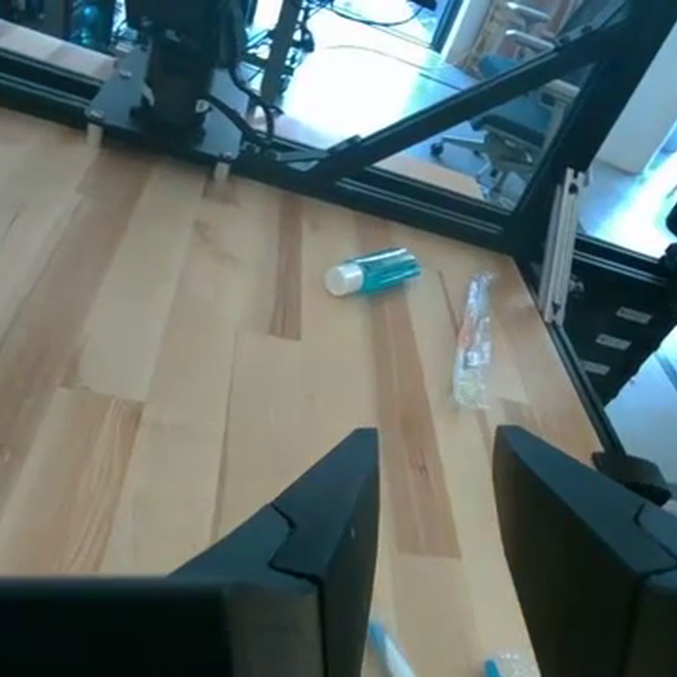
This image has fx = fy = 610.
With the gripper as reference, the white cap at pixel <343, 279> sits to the left.
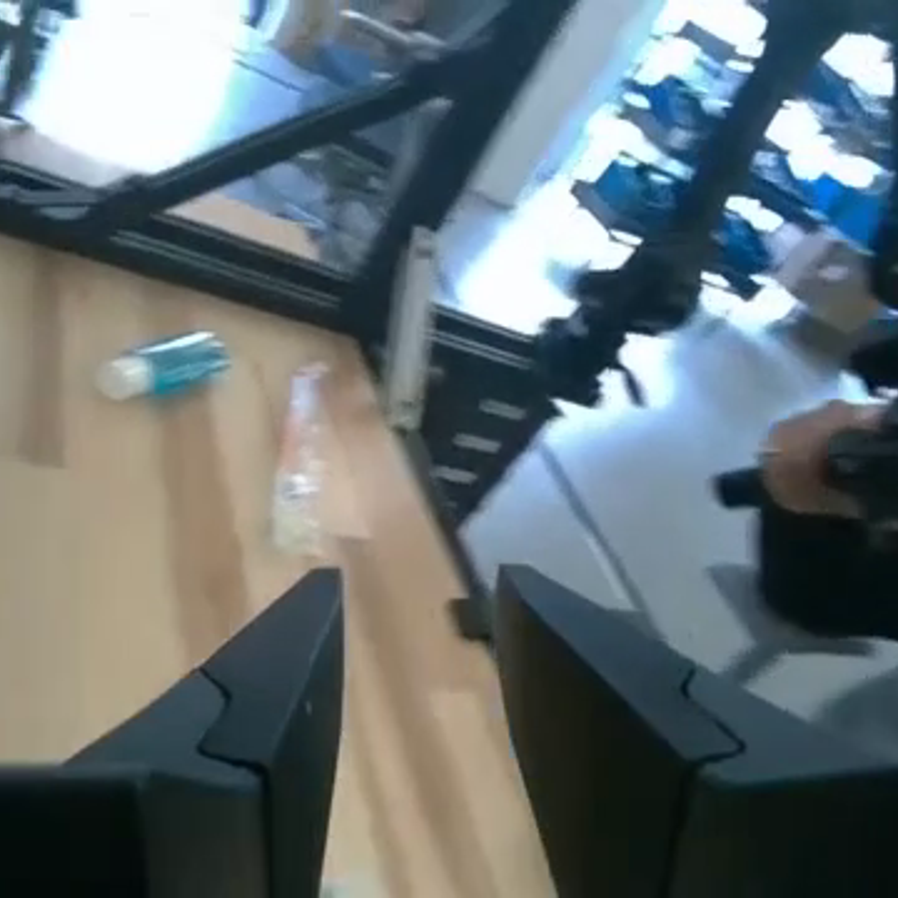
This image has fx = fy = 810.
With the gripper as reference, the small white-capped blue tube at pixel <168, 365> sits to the left.
